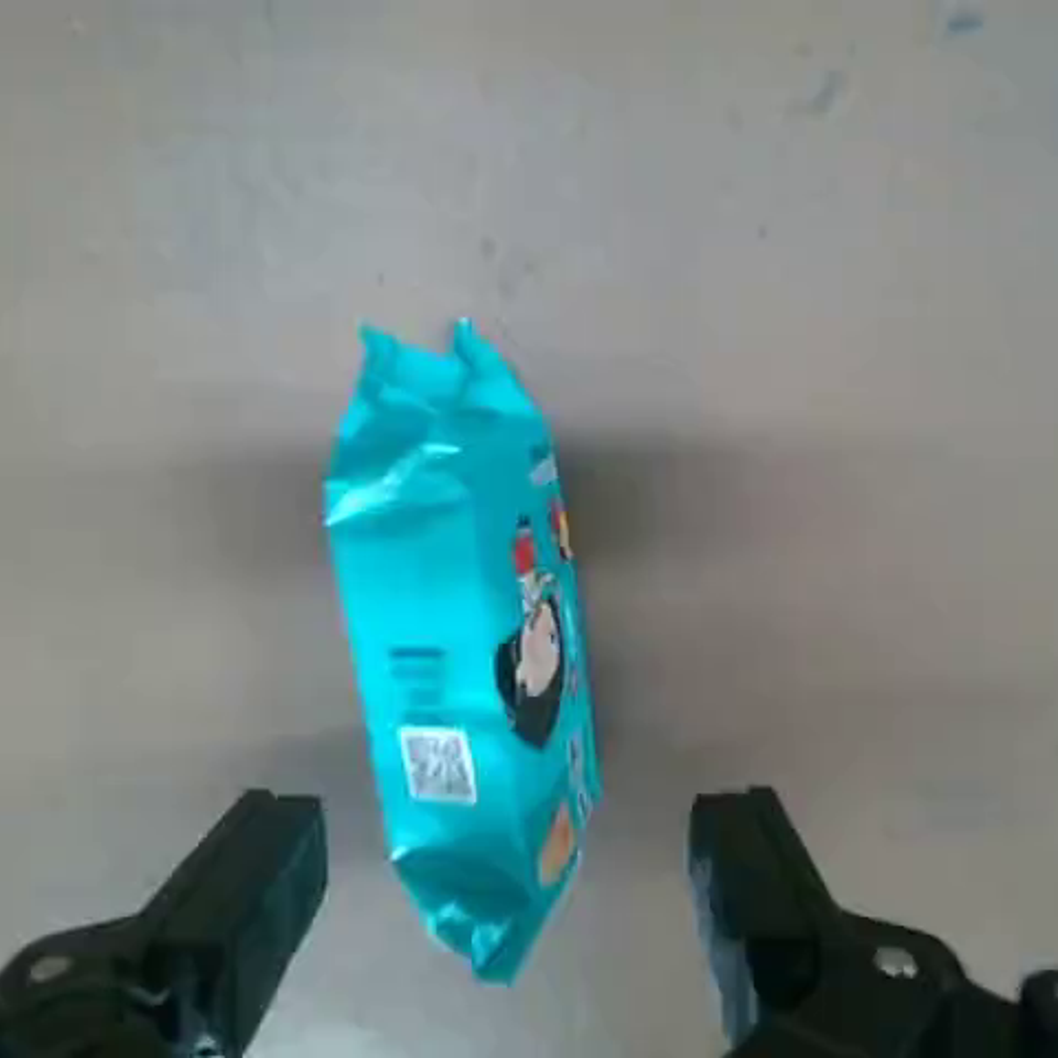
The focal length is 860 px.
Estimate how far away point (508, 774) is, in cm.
16.1
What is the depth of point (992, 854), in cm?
22.9
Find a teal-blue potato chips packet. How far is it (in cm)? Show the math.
Position in the image: (461, 664)
Endpoints: (413, 344), (527, 953)
Apparent size = √((527 - 413)² + (953 - 344)²) = 620 px
Real size ≈ 12.2 cm
Depth = focal length · real size / apparent size = 860 · 12.2 / 620 = 16.9 cm
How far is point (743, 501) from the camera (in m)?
0.204
